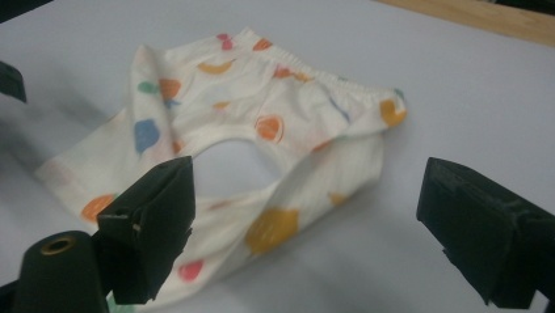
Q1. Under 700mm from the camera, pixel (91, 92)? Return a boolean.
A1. True

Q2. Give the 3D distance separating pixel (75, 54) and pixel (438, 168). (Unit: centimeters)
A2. 39.8cm

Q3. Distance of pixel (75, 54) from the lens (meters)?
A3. 0.332m

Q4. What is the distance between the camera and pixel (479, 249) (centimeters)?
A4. 6.8cm

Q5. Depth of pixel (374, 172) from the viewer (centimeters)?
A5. 19.8cm

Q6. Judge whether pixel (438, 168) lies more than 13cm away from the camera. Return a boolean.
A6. False

